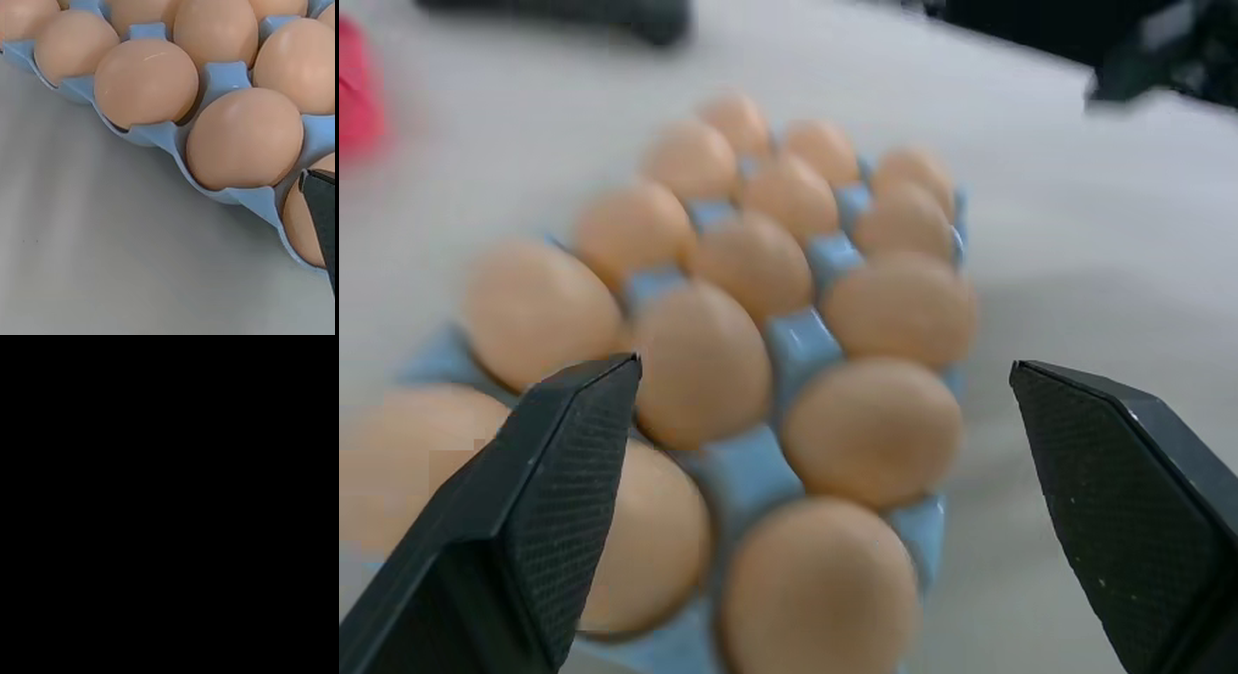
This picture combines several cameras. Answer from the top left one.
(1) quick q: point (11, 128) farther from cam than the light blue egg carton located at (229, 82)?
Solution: Yes
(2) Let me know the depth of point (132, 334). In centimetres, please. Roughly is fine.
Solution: 17 centimetres
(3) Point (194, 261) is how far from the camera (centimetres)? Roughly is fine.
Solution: 19 centimetres
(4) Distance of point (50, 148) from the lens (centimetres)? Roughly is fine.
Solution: 23 centimetres
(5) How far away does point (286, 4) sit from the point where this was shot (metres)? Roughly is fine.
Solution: 0.23 metres
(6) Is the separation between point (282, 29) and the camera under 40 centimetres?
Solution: Yes
